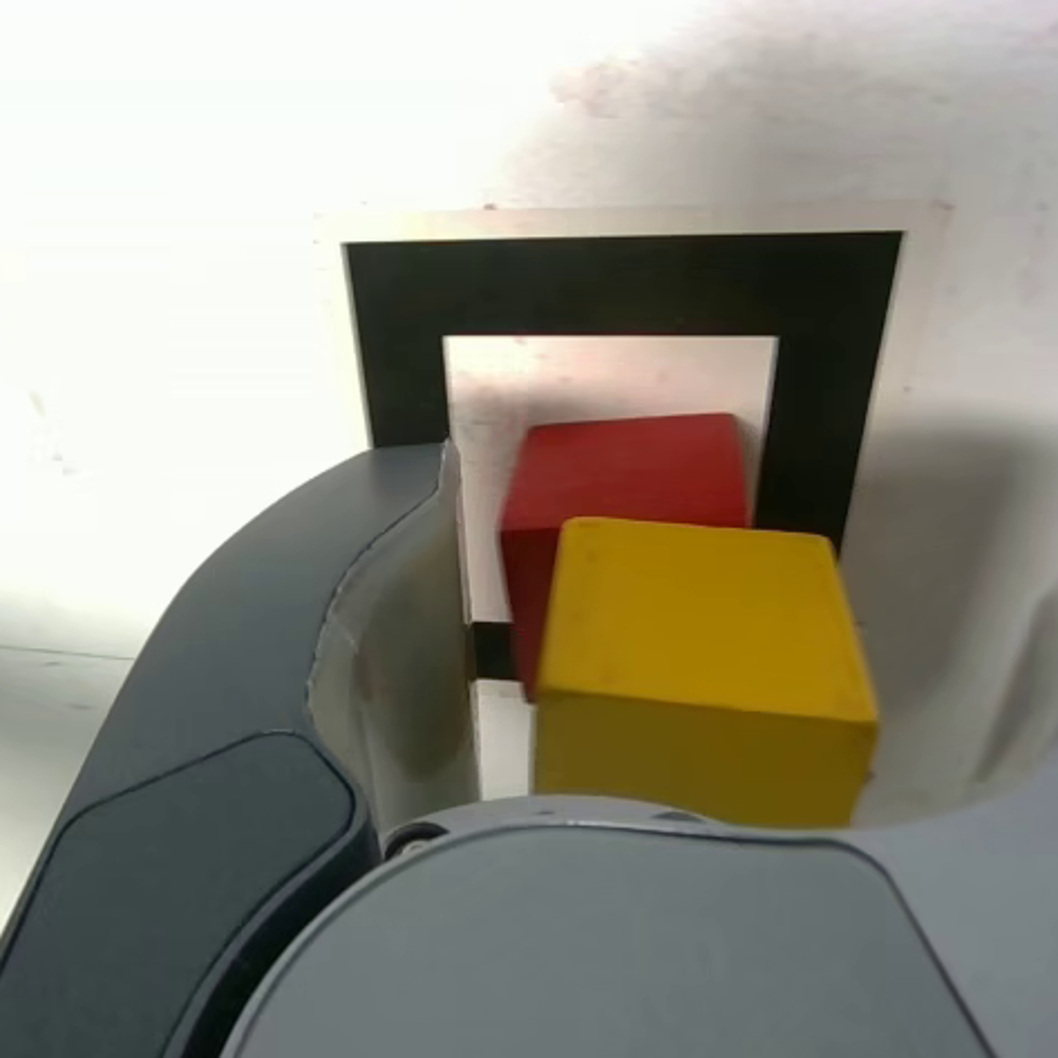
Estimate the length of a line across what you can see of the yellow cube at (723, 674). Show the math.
Actual size ≈ 4.0 cm
Edges: (542, 661), (872, 686)
Size in pixels = √((872 - 542)² + (686 - 661)²) = 331 px
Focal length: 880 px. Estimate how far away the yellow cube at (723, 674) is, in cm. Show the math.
Distance = focal length · actual size / size in pixels = 880 · 4.0 / 331 = 10.6 cm
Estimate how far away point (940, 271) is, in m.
0.15
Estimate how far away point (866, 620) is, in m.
0.19
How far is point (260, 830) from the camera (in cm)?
6.7
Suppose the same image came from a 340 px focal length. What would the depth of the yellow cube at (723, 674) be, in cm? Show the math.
Distance = focal length · actual size / size in pixels = 340 · 4.0 / 331 = 4.1 cm
